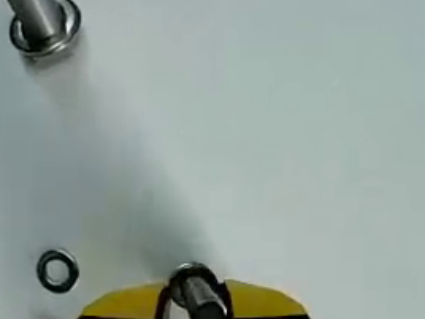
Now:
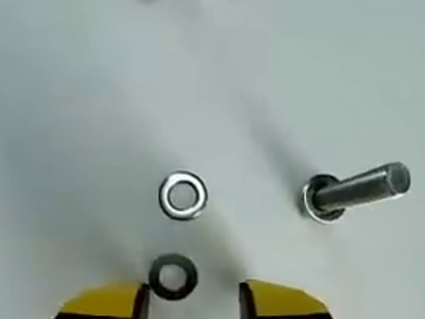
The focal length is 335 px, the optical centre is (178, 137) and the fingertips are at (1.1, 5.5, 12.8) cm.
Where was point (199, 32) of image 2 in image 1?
[99, 90]
